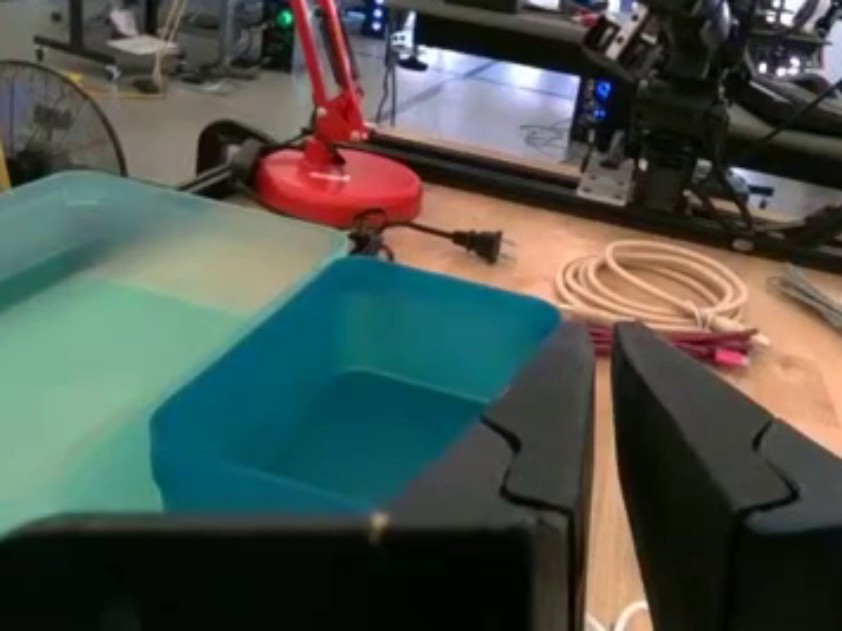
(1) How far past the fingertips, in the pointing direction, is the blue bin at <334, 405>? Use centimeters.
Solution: 24.1 centimeters
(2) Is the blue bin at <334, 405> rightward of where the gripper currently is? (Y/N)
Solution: N
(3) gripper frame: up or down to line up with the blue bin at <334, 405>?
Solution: down
